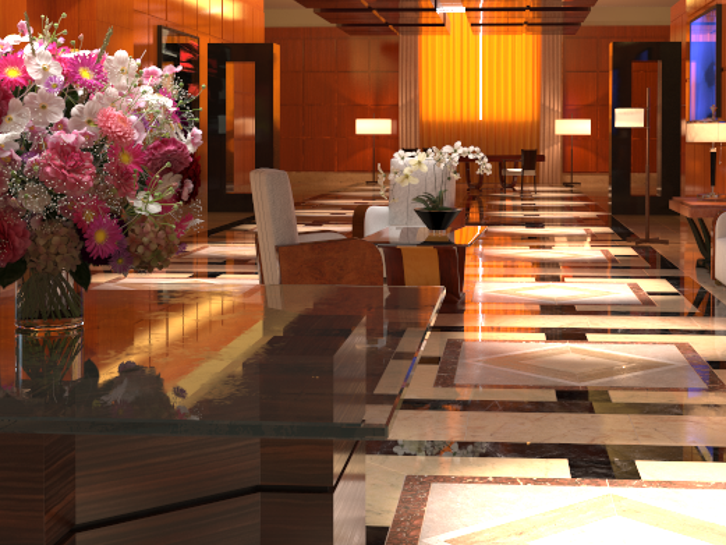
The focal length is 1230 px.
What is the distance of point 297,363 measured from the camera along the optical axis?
7.34ft

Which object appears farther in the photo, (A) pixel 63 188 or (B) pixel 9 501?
(A) pixel 63 188

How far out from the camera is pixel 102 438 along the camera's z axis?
2157 millimetres

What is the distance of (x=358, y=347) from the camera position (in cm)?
239

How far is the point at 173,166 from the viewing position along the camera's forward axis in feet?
8.38

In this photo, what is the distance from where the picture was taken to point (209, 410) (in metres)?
1.86

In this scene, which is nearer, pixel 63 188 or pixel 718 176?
pixel 63 188

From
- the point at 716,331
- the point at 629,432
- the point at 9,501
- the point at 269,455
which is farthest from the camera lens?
the point at 716,331

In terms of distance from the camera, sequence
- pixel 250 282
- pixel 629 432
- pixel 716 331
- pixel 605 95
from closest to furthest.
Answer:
pixel 629 432, pixel 716 331, pixel 250 282, pixel 605 95

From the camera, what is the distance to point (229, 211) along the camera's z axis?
721 inches

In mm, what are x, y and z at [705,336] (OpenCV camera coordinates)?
(1967, 367, 7066)

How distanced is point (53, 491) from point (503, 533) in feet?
6.21

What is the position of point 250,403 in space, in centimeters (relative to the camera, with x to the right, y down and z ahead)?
(-17, 20, 191)

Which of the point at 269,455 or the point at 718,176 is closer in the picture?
the point at 269,455

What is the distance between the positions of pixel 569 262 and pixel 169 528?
30.0 feet

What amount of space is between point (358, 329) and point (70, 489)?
0.73 m

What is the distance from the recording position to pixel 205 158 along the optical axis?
1885 cm

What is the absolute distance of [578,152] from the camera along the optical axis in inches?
1141

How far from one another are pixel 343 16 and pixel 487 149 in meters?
8.20

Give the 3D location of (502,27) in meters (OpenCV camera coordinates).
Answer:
(2.75, -4.83, 23.96)

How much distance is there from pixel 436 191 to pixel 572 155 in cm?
1927

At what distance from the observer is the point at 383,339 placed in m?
2.49

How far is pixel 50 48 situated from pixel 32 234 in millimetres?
389
